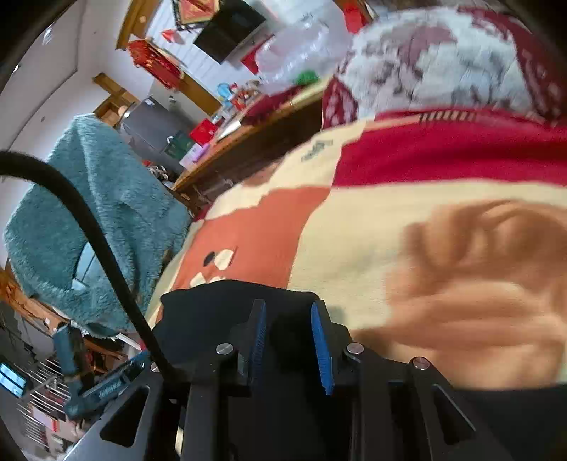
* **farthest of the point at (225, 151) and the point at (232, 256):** the point at (225, 151)
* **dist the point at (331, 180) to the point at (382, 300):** 13.6 centimetres
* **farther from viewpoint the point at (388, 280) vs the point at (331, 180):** the point at (331, 180)
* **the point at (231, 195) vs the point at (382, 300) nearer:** the point at (382, 300)
